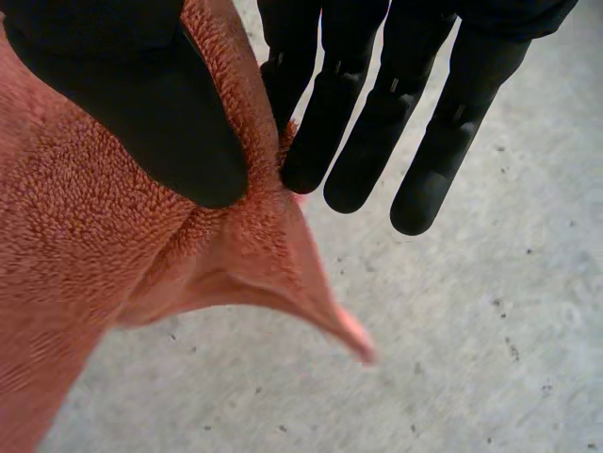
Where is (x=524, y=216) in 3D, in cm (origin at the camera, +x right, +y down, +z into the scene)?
(42.7, -1.3, 69.6)

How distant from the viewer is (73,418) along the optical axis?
436 millimetres

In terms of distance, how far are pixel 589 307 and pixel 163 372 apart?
719mm

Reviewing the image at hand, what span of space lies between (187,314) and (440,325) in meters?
0.384

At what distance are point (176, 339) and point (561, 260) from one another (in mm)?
680

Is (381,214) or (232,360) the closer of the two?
(232,360)

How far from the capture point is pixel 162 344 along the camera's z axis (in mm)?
484

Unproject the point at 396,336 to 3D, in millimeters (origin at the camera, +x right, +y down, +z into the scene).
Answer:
(148, 171, 560)

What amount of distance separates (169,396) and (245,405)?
0.097m

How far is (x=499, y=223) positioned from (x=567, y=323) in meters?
0.203

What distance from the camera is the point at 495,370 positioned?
1.896ft

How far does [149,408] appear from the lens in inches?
17.99

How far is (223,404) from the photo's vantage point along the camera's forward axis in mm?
477

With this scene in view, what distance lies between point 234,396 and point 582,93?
3.208ft

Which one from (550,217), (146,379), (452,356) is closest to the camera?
(146,379)

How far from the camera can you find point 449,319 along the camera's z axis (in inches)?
23.25

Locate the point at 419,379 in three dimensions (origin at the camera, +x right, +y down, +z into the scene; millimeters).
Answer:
(179, 231, 545)

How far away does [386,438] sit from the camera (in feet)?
1.664

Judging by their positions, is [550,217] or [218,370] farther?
[550,217]

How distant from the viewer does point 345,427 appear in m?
0.500

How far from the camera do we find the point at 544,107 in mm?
807

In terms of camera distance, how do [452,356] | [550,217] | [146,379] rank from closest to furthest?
1. [146,379]
2. [452,356]
3. [550,217]

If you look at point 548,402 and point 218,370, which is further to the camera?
point 548,402
